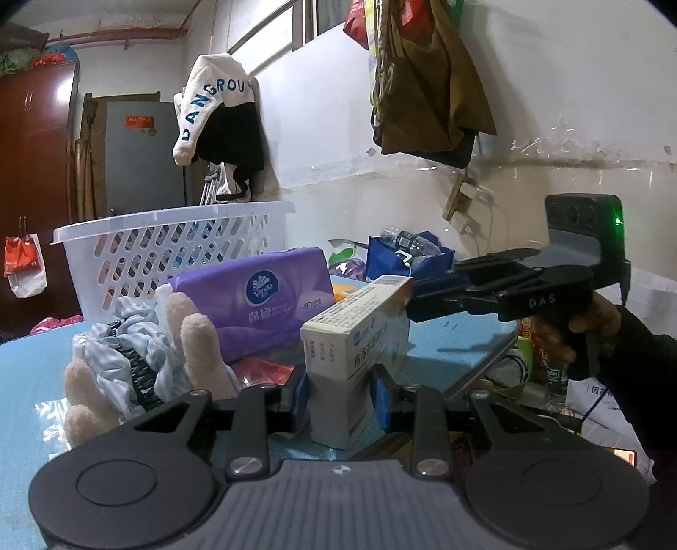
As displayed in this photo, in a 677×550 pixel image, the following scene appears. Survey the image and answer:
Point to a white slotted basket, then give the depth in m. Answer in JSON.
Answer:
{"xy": [169, 249], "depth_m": 0.284}

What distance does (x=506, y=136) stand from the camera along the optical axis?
0.648 meters

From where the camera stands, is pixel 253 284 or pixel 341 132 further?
pixel 341 132

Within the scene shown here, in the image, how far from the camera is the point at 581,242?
20.0 cm

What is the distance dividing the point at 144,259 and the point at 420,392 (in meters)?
0.285

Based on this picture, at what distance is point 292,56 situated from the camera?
1.121m

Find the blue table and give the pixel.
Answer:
[26, 372]

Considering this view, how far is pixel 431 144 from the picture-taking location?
2.079 feet

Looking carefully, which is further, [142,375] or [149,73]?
[149,73]

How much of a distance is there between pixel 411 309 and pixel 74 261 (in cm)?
31.2

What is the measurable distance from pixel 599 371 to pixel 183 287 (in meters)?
0.344

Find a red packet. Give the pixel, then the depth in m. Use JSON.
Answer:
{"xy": [262, 372], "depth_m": 0.189}

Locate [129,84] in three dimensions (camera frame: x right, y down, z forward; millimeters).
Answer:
(-1925, -1982, 1896)

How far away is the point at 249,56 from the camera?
133.9cm

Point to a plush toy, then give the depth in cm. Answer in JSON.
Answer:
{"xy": [140, 364], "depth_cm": 13.7}

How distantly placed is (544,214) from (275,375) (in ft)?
2.471

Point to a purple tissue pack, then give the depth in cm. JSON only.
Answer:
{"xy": [262, 296], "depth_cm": 21.4}

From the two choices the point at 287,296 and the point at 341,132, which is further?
the point at 341,132

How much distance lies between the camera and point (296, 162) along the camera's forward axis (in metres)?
1.264

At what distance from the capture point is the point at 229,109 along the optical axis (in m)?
1.253

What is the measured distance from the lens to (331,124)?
107.3 cm

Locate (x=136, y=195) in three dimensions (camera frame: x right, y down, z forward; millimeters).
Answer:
(-1691, -874, 2142)
